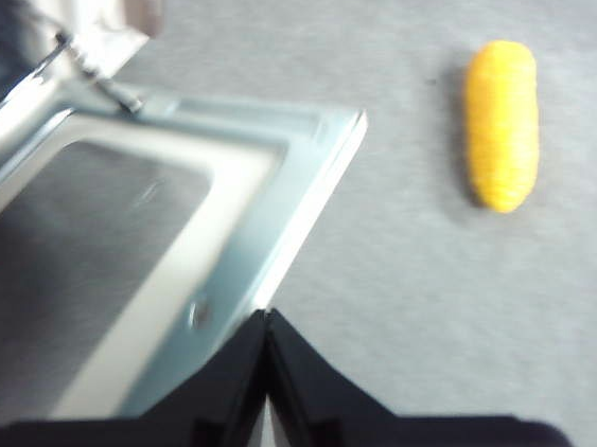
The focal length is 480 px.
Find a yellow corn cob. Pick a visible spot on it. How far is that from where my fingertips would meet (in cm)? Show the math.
Where the fingertips would meet: at (269, 343), depth ≈ 12.3 cm
Yellow corn cob: at (499, 123), depth ≈ 33.1 cm
Ahead = object depth - fingertip depth = 33.1 - 12.3 = 20.8 cm
Right of the fingertips ≈ 15.9 cm
Down from the fingertips ≈ -10.2 cm
Total distance = sqrt(ahead^2 + right^2 + down^2) = sqrt(20.8^2 + 15.9^2 + (-10.2)^2) = 28.1 cm
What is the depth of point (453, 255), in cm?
32.4
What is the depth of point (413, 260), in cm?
31.5
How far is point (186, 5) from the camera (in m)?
0.336
